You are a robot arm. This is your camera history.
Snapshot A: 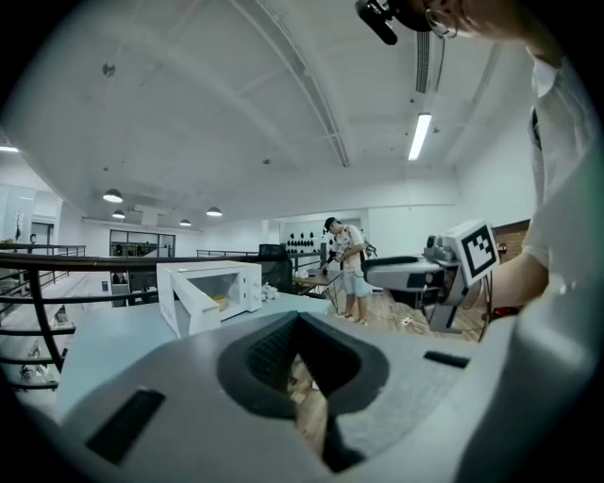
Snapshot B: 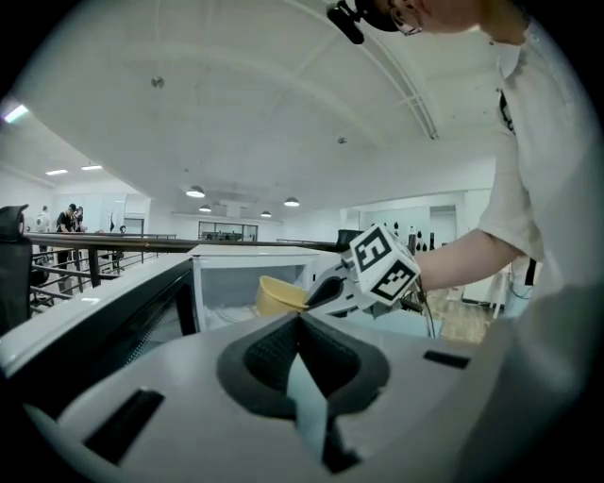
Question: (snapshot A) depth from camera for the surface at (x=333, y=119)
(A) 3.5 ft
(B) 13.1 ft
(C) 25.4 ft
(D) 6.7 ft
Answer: D

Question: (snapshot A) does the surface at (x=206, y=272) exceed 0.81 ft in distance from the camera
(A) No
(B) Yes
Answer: B

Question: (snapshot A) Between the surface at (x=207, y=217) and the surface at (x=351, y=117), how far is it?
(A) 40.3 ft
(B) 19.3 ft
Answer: B

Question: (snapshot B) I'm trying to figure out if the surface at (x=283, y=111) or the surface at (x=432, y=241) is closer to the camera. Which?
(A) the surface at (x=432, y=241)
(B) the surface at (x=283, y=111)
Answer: B

